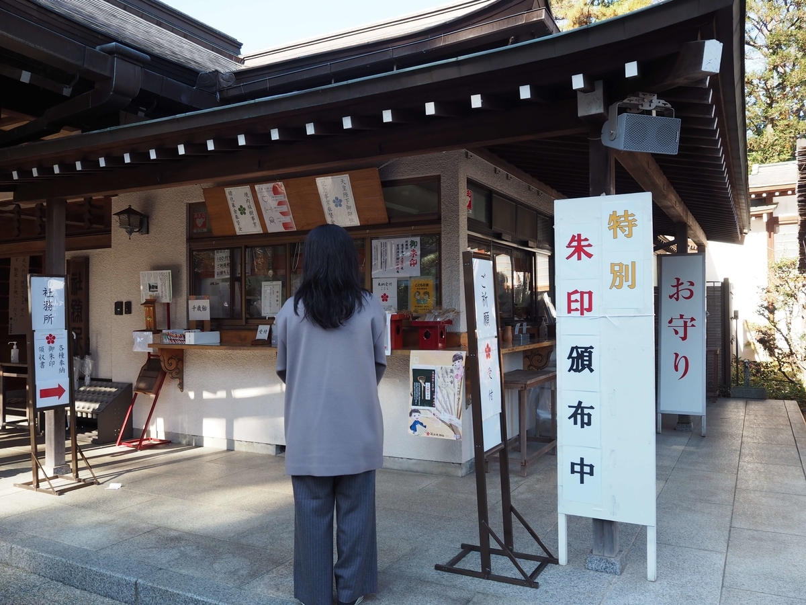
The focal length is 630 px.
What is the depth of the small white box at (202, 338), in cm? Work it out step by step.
Opposite edges: (185, 336), (220, 337)
Actual span ~ 38.5 cm
Apparent span = sqrt((220 - 185)**2 + (337 - 336)**2) = 35 px
Depth = focal length * actual span / apparent span = 630 * 38.5 / 35 = 693.0 cm
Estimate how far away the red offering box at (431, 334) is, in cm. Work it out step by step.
Opposite edges: (410, 324), (452, 324)
Actual span ~ 37.0 cm
Apparent span = 452 - 410 = 42 px
Depth = focal length * actual span / apparent span = 630 * 37.0 / 42 = 555.0 cm
